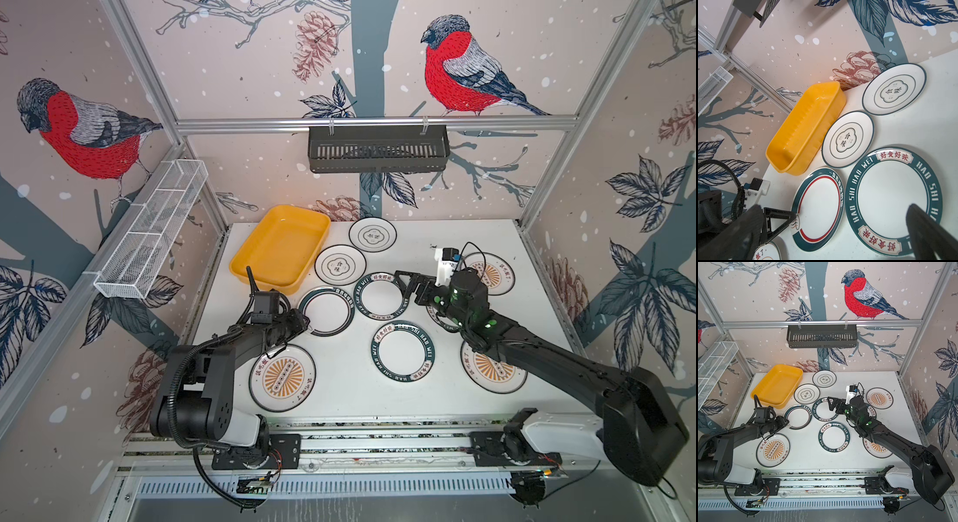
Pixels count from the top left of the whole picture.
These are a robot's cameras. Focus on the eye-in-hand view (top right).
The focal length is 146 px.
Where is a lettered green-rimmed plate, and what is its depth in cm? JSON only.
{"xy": [892, 198], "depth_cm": 27.7}
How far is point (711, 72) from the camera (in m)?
0.61
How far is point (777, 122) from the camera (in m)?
0.80
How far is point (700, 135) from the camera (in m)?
0.56
